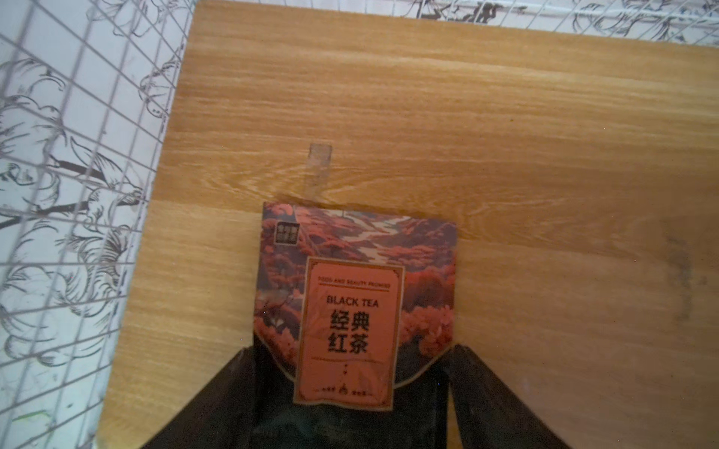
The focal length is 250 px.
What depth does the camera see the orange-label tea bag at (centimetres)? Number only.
9.8

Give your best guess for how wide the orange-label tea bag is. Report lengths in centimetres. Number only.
3.7

